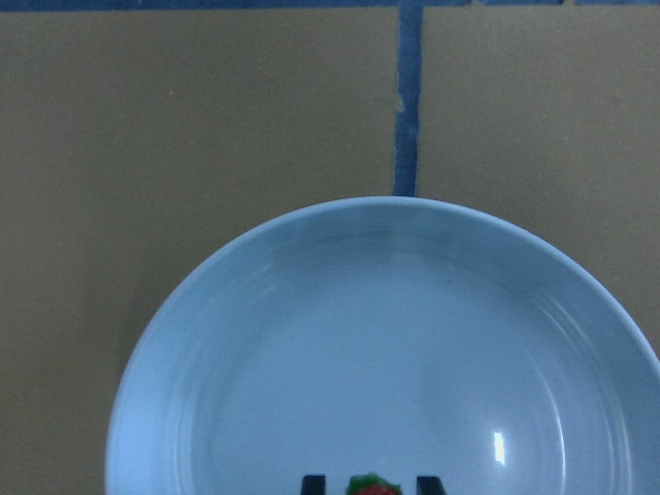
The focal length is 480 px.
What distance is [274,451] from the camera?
0.188 m

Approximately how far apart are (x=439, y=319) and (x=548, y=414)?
0.175 ft

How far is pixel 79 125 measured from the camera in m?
0.201

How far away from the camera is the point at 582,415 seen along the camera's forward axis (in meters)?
0.176

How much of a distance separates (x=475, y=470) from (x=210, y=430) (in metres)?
0.103

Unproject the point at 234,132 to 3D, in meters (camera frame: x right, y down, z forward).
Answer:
(-0.040, -0.046, 0.195)

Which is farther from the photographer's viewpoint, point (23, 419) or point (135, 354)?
point (23, 419)

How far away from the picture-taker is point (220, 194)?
19.5 centimetres

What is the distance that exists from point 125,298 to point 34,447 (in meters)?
0.075

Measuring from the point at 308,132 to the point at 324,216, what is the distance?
4.4 cm

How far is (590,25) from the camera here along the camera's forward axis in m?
0.183

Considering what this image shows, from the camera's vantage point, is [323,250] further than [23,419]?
No

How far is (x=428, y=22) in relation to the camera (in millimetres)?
188

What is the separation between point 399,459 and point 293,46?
0.169 meters

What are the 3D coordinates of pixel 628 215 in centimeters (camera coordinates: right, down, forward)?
(11.3, -1.2, 18.0)

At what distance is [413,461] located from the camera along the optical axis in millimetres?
185

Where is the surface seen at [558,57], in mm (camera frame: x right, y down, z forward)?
(88, -73, 184)

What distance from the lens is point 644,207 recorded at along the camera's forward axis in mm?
180

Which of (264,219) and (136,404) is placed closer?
(136,404)

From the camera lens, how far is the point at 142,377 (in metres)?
0.171

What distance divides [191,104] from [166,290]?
7.7cm
